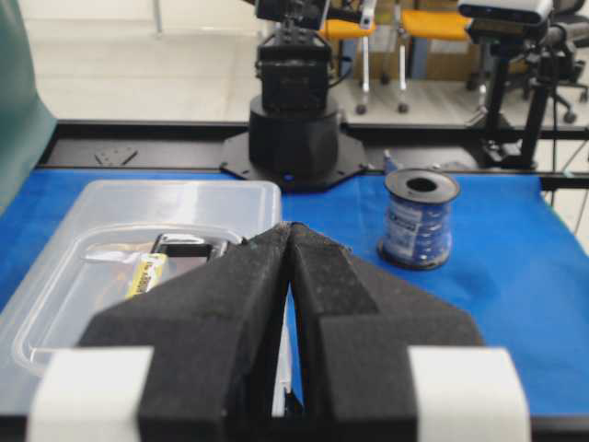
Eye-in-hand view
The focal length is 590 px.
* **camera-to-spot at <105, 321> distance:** 67mm.
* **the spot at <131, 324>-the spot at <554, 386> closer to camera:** The spot at <131, 324>.
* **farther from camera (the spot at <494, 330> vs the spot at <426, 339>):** The spot at <494, 330>.
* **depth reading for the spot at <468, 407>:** 55mm.
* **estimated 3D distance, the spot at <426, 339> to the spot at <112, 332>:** 34mm.
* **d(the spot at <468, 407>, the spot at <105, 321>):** 40mm.
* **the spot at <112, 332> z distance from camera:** 65mm.
